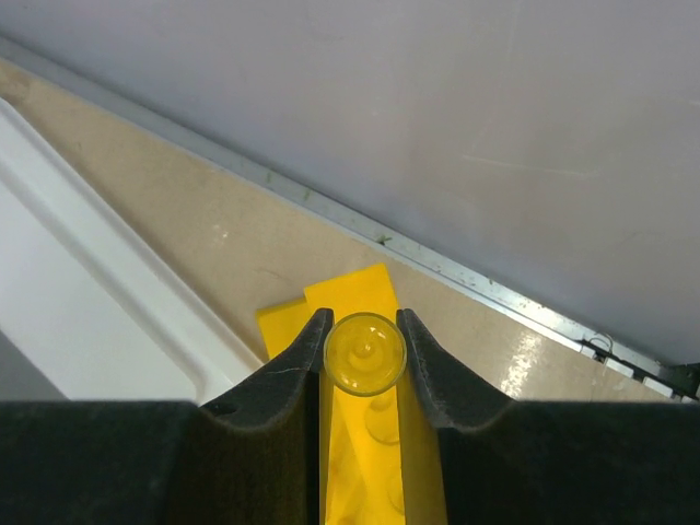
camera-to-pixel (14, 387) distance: 27.7 cm.
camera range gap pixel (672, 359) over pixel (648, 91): 17.8 cm.
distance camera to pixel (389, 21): 17.7 cm.
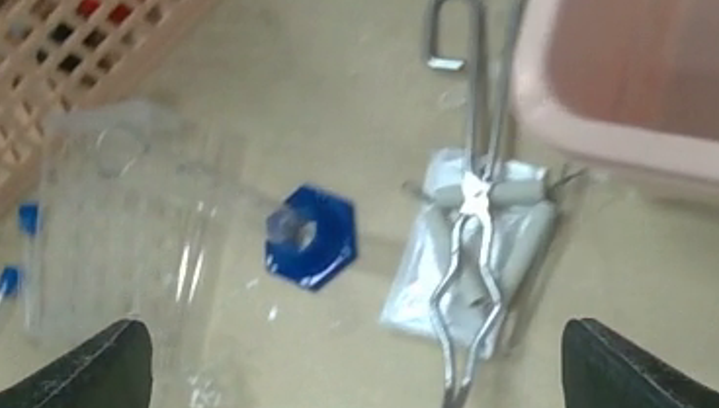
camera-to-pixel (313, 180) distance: 46.7 cm.
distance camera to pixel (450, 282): 40.8 cm.
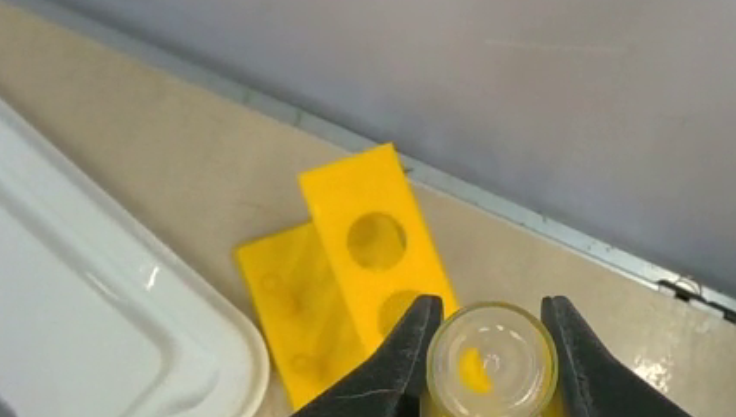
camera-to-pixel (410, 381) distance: 10.1 cm.
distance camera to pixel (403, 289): 27.8 cm.
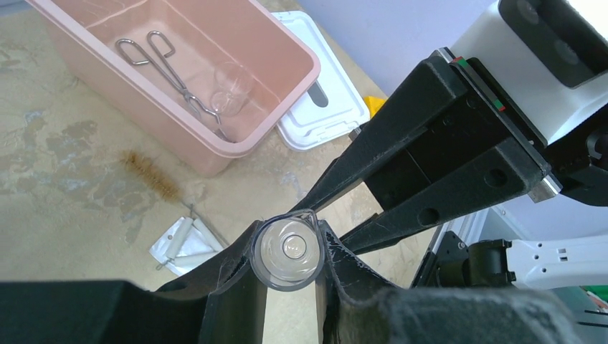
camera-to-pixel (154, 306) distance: 4.0 cm.
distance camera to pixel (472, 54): 12.6 cm.
